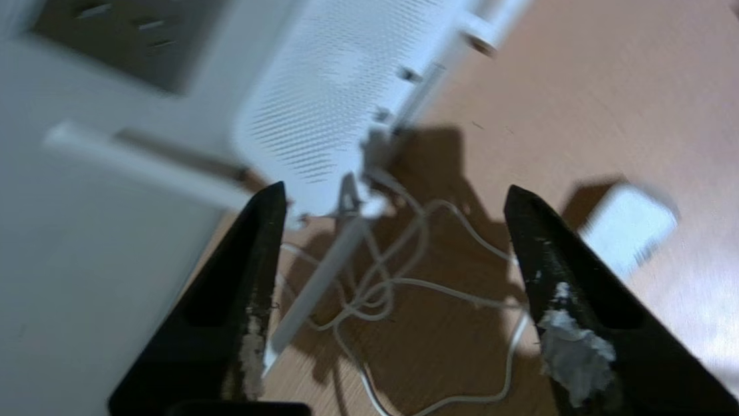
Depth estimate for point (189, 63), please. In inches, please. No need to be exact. 11 inches.
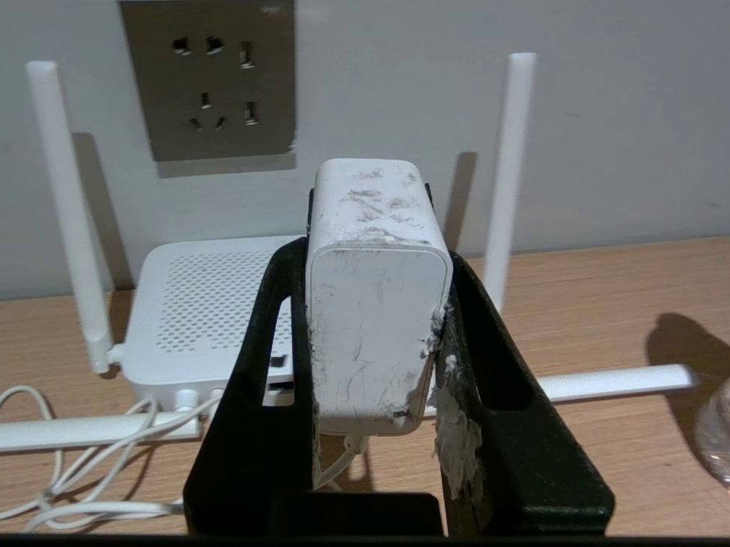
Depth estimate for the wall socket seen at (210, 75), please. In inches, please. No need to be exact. 10 inches.
